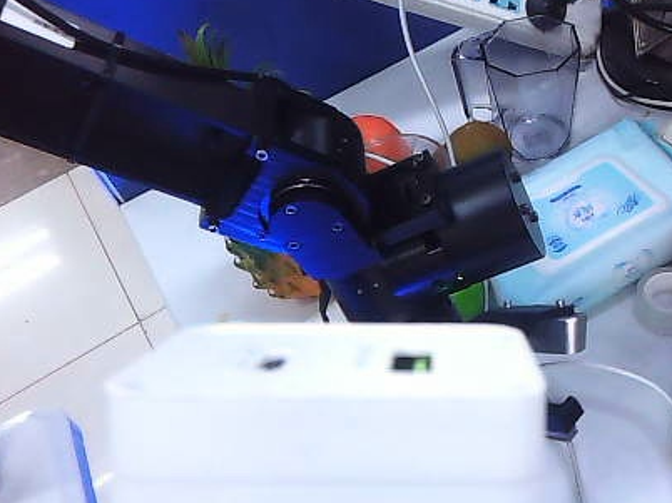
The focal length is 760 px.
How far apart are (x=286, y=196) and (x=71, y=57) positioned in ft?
0.310

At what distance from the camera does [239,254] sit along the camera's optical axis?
57.7cm

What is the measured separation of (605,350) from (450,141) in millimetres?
215

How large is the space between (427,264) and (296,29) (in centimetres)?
42.0

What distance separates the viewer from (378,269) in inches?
14.24

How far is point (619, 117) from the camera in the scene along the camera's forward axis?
2.161 feet

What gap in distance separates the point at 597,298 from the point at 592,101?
0.235 meters

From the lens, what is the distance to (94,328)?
167.8 centimetres

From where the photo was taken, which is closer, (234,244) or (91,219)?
(234,244)

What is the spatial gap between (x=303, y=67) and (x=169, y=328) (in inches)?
38.83

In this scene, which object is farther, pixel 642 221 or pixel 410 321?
pixel 642 221

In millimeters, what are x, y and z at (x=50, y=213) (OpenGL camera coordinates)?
(-689, 95, -1952)

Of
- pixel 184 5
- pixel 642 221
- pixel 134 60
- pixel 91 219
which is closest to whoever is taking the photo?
pixel 134 60

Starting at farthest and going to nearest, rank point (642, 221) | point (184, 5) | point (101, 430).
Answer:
point (101, 430) → point (184, 5) → point (642, 221)

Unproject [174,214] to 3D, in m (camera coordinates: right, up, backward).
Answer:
(-0.148, 0.034, -0.726)

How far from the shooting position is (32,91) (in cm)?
29.1

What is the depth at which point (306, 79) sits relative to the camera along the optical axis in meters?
0.756

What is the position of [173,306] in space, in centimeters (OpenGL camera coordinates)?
(-13.4, -4.6, -65.4)

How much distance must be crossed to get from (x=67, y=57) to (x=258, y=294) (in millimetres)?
367

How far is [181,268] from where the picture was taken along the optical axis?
679 millimetres

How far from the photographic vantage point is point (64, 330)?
1.696 meters

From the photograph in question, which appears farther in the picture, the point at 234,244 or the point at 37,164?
the point at 37,164

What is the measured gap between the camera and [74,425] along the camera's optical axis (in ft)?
2.007
